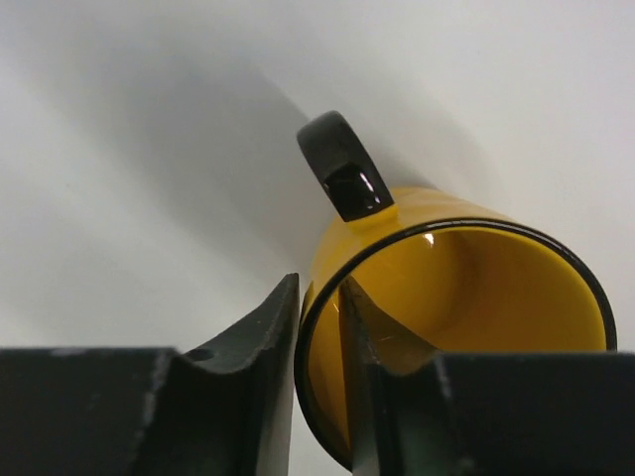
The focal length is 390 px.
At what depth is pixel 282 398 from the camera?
0.09 meters

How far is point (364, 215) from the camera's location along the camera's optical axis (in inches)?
4.61

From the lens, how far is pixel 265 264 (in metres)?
0.19

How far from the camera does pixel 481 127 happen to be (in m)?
0.17

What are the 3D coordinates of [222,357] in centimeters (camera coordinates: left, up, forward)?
(1.9, -2.2, 7.4)

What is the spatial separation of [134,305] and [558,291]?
184 millimetres

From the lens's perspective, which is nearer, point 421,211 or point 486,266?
point 421,211

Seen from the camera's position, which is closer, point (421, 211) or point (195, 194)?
point (421, 211)

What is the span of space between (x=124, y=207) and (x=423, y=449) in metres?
0.17

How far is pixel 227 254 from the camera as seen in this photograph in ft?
0.61

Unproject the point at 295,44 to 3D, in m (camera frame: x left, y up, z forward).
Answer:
(0.011, 0.082, 0.162)

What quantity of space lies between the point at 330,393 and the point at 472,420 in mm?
102

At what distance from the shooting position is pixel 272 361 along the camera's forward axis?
77 mm

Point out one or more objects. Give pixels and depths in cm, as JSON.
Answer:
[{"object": "cup", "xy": [476, 287], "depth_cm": 17.2}]

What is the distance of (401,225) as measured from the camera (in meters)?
0.11

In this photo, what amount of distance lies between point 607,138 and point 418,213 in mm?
116

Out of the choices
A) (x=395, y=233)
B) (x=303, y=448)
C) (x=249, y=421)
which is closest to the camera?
(x=249, y=421)

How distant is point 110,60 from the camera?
164 mm
